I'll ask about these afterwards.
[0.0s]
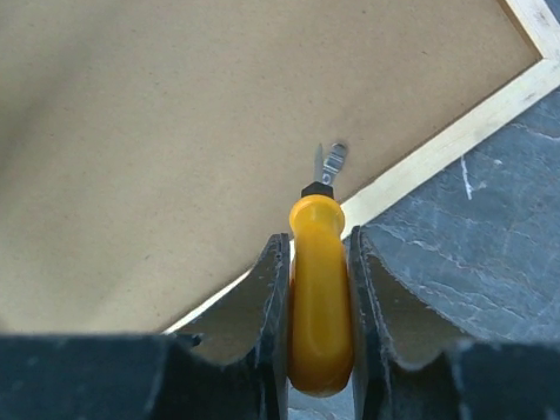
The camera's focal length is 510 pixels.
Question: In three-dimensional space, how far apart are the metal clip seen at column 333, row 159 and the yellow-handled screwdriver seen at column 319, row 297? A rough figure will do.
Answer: 6 inches

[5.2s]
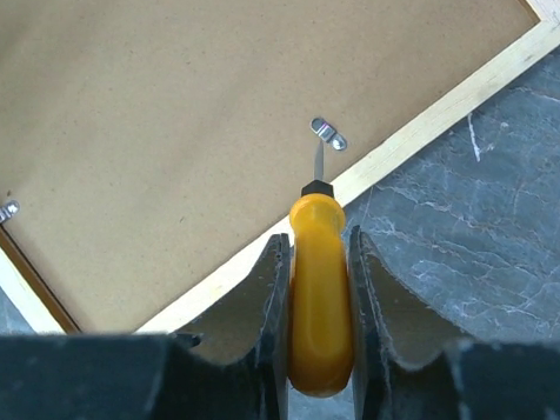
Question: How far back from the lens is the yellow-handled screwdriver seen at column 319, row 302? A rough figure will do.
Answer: 4 inches

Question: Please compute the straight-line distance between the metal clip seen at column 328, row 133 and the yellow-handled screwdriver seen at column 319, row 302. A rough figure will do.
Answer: 8 inches

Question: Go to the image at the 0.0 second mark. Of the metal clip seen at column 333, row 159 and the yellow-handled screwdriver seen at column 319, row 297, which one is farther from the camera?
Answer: the metal clip

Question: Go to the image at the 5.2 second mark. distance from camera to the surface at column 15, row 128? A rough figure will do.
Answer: 12 inches

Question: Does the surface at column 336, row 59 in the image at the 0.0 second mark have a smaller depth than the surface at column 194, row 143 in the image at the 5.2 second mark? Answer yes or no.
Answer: yes

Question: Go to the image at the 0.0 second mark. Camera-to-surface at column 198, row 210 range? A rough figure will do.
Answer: 10 inches

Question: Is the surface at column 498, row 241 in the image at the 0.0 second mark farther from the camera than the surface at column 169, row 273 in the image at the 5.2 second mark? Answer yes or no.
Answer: no

